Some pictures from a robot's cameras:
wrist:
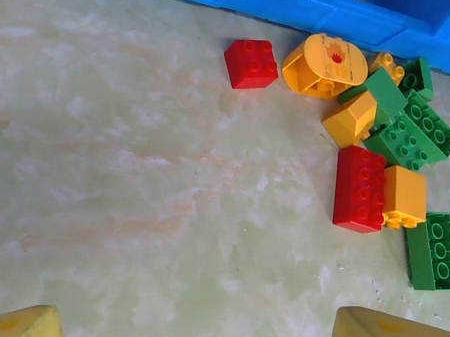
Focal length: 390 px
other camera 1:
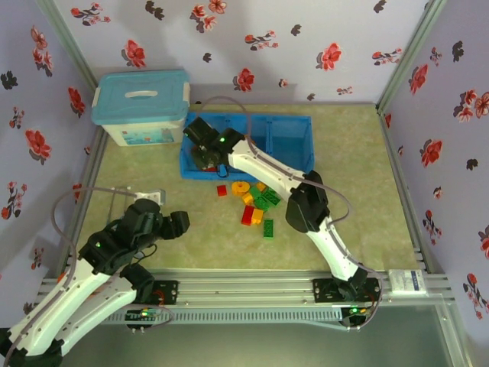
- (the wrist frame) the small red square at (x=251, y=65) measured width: 3.6 centimeters
